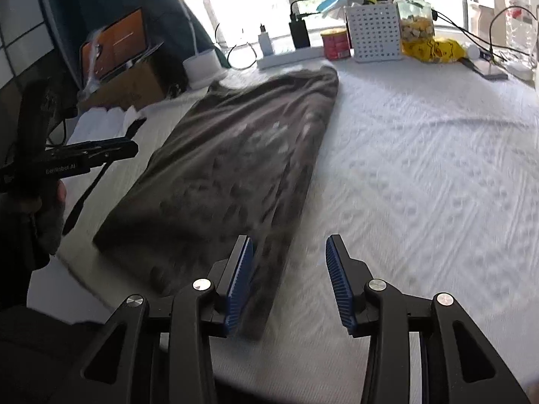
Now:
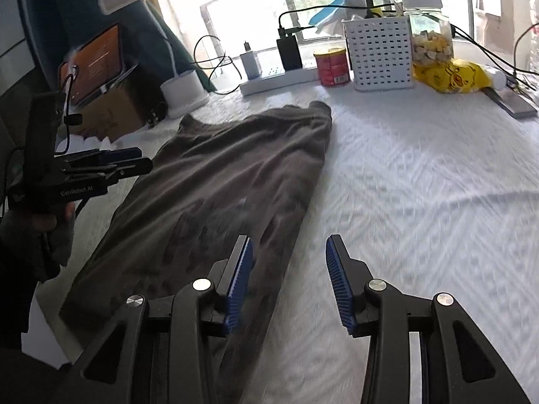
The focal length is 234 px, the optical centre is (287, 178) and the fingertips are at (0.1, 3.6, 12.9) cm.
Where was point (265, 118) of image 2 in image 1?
[286, 78]
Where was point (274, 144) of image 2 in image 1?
[295, 92]
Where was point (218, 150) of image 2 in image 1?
[247, 101]
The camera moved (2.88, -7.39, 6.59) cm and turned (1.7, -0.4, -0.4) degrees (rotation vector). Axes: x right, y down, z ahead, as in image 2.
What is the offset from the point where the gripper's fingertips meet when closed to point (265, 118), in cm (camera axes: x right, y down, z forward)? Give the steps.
Match in image 1: (286, 78)
Lens distortion: too large to triangulate
Depth by eye ≈ 29.2 cm
Right of the camera = (x - centre x) × depth / focal length = (265 - 287) × 29.2 / 234 = -2.7 cm
Down from the camera = (y - centre y) × depth / focal length = (118 - 178) × 29.2 / 234 = -7.5 cm
From the fingertips = (right, down, depth) - fingertips = (-2.7, -7.5, 29.2) - (0.1, 3.6, 12.9) = (-2.8, -11.1, 16.3) cm
Between the fingers? no
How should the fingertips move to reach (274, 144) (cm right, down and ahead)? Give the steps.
Match in image 1: (295, 92)
Lens distortion: too large to triangulate
Depth by eye ≈ 26.7 cm
Right of the camera = (x - centre x) × depth / focal length = (274 - 287) × 26.7 / 234 = -1.5 cm
Down from the camera = (y - centre y) × depth / focal length = (144 - 178) × 26.7 / 234 = -3.9 cm
From the fingertips = (right, down, depth) - fingertips = (-1.5, -3.9, 26.7) - (0.1, 3.6, 12.9) = (-1.6, -7.5, 13.8) cm
Between the fingers? no
